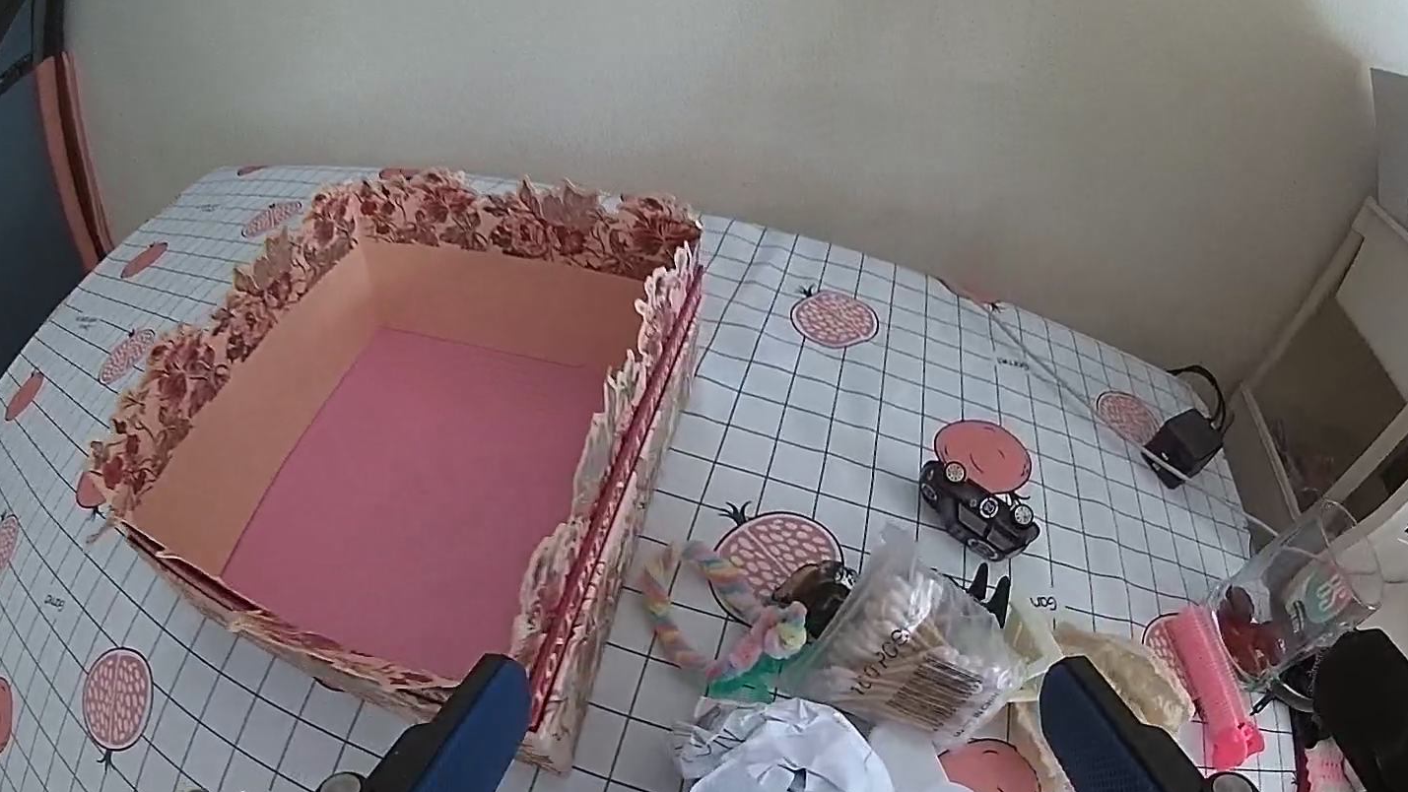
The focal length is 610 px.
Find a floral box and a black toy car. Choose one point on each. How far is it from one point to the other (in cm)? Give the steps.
Floral box: pixel (389, 441), depth ≈ 28.7 cm
Black toy car: pixel (975, 508), depth ≈ 30.9 cm
Gap in the image plane ≈ 32.4 cm
Depth gap = 30.9 - 28.7 = 2.2 cm
Total distance = √(gap in the image plane² + depth gap²) = √(32.4² + 2.2²) = 32.5 cm
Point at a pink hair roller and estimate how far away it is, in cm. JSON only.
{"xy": [1212, 678], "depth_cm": 27.9}
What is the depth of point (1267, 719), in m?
0.29
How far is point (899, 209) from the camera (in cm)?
51.6
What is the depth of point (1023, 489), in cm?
36.4
